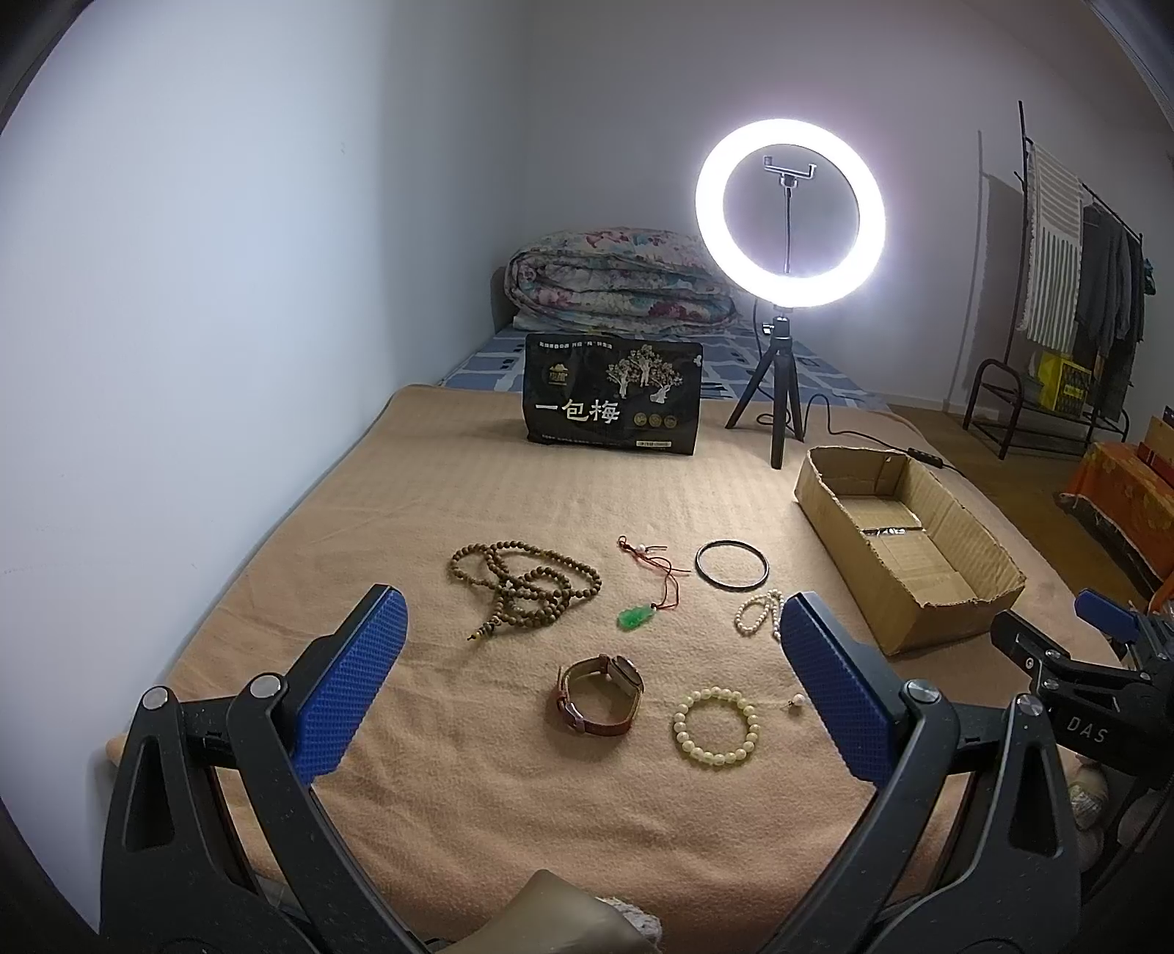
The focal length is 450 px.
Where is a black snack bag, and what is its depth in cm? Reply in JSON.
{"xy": [613, 392], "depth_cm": 58.9}
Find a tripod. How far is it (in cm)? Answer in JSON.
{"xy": [789, 213], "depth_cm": 48.5}
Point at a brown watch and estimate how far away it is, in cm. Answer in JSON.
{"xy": [600, 694], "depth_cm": 28.2}
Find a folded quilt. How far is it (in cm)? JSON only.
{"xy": [624, 279], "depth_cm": 125.9}
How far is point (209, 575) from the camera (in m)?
0.316
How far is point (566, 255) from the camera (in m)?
1.216
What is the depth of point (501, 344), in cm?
119.1
